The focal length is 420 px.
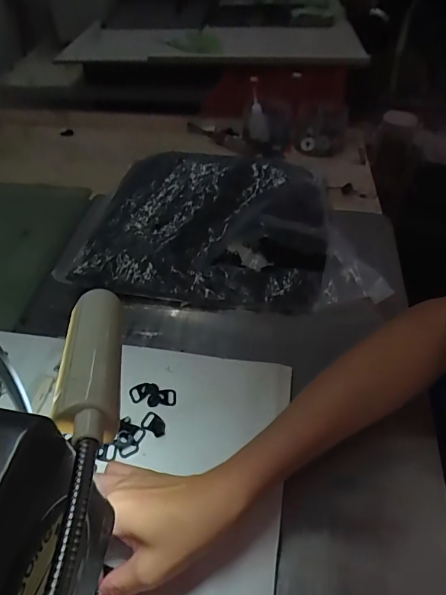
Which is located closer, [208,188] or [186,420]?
[186,420]

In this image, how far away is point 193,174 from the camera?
541 millimetres

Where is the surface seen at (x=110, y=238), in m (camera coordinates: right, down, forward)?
(-0.126, -0.067, 0.475)

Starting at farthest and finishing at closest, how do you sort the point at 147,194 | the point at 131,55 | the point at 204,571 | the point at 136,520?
the point at 131,55, the point at 147,194, the point at 204,571, the point at 136,520

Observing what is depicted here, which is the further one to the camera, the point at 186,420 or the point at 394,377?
the point at 186,420

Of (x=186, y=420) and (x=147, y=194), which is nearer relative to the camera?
(x=186, y=420)

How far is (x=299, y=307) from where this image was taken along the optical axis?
0.448 metres

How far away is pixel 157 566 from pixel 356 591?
0.481 ft

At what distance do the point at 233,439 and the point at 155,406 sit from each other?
75mm

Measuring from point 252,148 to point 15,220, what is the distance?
0.386 m

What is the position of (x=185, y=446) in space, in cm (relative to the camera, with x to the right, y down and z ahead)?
(-3.2, 12.8, 36.1)

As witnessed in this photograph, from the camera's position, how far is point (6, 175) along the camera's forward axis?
67.1cm

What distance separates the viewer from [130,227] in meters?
0.483

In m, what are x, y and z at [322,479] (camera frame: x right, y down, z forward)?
(0.082, 0.150, 0.348)

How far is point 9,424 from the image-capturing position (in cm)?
12.7

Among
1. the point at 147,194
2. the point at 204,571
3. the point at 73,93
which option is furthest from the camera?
the point at 73,93

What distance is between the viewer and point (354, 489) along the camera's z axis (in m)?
0.343

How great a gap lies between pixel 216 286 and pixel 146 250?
0.295 ft

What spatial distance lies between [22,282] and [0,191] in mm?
196

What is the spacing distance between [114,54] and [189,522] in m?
1.084

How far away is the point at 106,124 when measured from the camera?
0.728 metres

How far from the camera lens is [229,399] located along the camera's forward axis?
1.267 feet

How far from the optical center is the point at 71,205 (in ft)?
1.808
